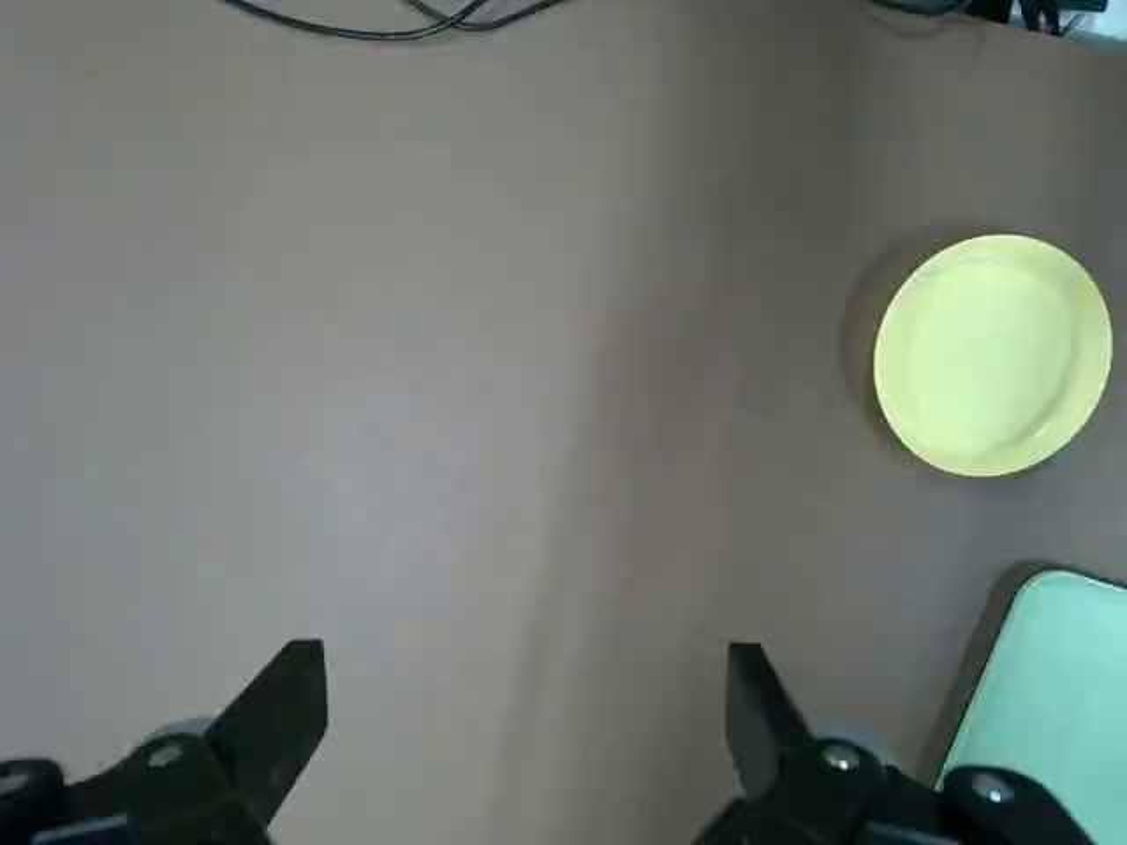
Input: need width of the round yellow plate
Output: Approximately 183mm
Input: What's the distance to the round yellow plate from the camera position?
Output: Approximately 540mm
